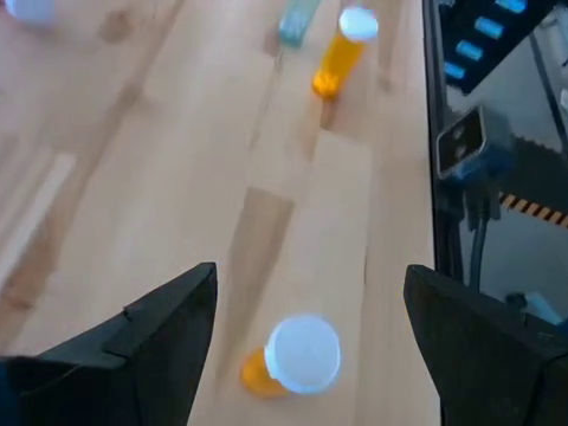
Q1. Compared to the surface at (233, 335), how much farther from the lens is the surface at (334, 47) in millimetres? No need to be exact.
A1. 83 mm

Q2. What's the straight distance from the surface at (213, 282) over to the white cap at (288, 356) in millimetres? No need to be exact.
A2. 54 mm

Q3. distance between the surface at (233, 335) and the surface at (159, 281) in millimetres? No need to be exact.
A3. 49 mm

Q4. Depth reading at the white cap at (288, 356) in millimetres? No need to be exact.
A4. 135 mm

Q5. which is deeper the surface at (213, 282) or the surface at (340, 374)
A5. the surface at (340, 374)

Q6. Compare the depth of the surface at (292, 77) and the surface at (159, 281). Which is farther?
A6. the surface at (292, 77)

